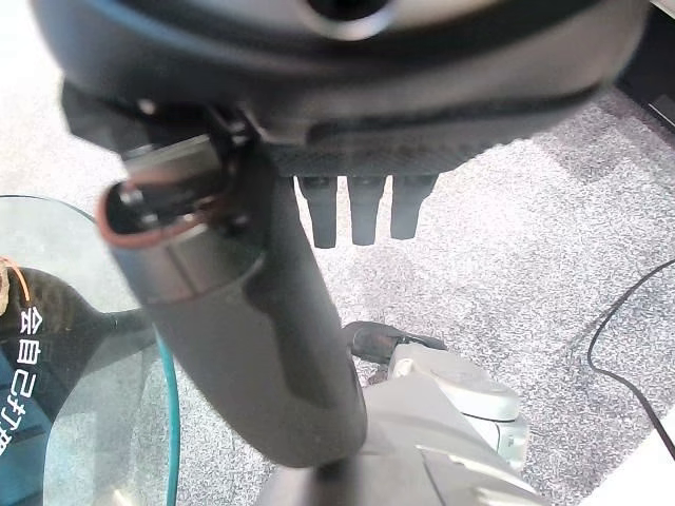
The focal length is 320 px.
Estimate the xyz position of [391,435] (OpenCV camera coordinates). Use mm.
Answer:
(26, 80, 148)

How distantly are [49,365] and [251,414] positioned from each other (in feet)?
1.21

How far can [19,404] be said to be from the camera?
0.32 metres

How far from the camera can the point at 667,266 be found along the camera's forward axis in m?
0.55

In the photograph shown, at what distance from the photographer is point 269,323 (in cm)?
6.6

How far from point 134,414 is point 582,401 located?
85.3cm

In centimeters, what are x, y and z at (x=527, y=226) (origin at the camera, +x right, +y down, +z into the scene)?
(36.1, -7.0, 59.4)

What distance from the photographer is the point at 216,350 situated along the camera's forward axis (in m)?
0.07

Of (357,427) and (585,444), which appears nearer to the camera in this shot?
(357,427)

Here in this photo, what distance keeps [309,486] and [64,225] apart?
374 mm

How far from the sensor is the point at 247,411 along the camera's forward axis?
0.251 ft

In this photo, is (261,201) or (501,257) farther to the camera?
(501,257)

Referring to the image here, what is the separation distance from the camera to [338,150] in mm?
62

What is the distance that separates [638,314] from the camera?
0.55m

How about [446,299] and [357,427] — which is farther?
[446,299]

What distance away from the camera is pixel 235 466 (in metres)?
0.61

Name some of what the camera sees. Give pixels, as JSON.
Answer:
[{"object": "worktop", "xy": [63, 347]}]

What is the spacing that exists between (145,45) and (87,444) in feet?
2.95
